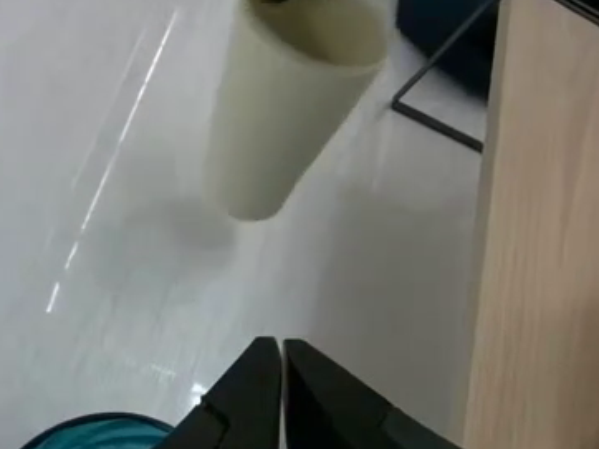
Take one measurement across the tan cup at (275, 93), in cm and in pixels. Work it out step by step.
Real size: about 6.4 cm
Endpoints: (223, 82), (349, 110)
Size in pixels = sqrt((349 - 223)^2 + (110 - 82)^2) = 129 px
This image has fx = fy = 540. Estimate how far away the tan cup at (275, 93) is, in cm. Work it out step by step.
Distance from the camera = focal length * real size / size in pixels = 540 * 6.4 / 129 = 26.8 cm
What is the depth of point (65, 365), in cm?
34.8
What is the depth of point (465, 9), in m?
0.48
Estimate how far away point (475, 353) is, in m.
0.26
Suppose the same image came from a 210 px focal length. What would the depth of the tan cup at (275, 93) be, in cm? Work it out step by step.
Distance from the camera = focal length * real size / size in pixels = 210 * 6.4 / 129 = 10.4 cm
